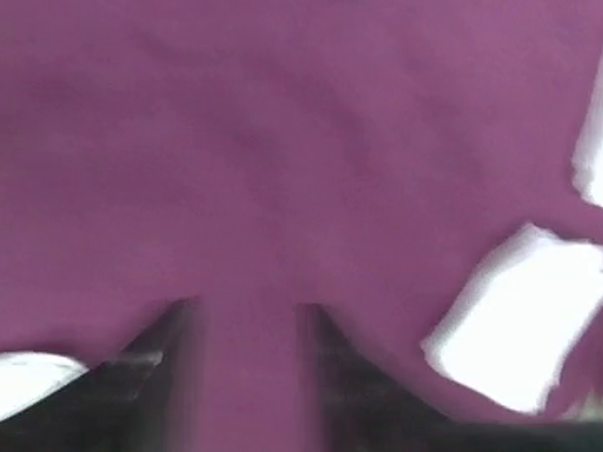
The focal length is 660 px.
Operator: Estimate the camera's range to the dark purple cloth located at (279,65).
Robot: 19.4 centimetres
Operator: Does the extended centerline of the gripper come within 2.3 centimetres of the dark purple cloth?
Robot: yes
